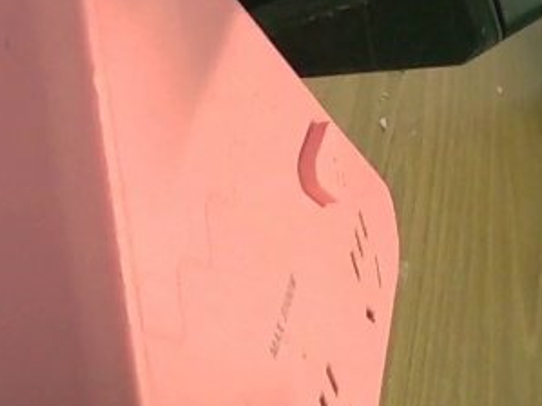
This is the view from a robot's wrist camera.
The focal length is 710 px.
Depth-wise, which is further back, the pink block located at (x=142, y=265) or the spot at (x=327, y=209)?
The spot at (x=327, y=209).
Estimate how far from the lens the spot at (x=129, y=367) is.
About 6.7 cm.
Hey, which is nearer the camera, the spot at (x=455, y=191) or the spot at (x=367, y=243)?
The spot at (x=367, y=243).
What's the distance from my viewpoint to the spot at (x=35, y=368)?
About 6.8 cm.
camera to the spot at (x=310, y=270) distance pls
About 11.7 cm.
